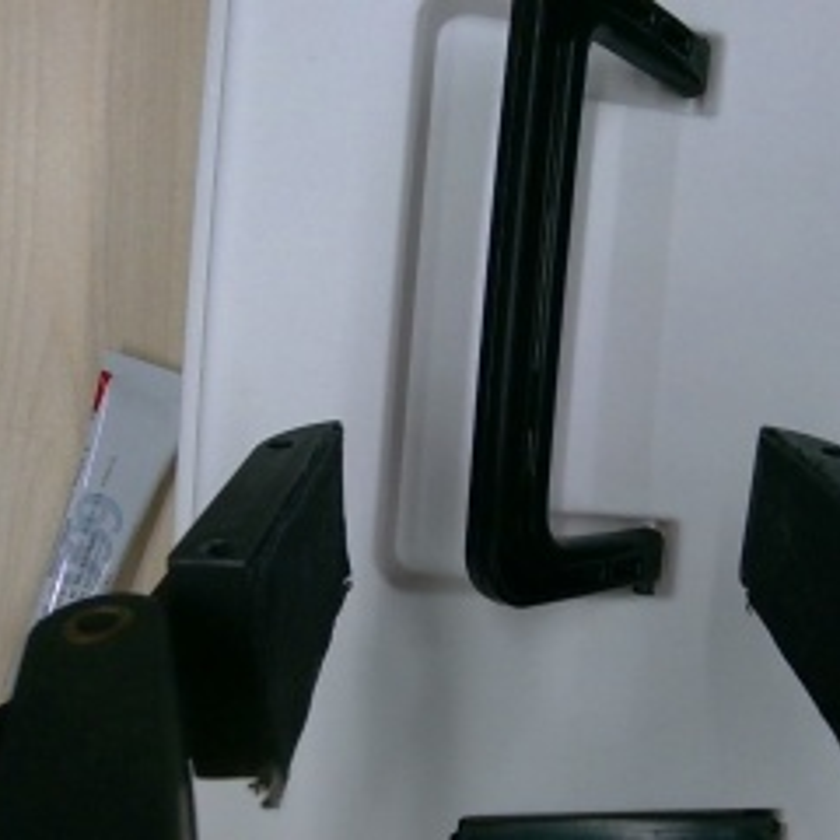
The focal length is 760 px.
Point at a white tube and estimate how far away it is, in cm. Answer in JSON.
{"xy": [131, 449], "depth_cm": 25.9}
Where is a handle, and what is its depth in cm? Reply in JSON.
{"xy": [530, 568], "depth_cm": 12.4}
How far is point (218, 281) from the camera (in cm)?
13.2
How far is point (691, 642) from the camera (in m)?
0.152
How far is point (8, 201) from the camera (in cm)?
25.6
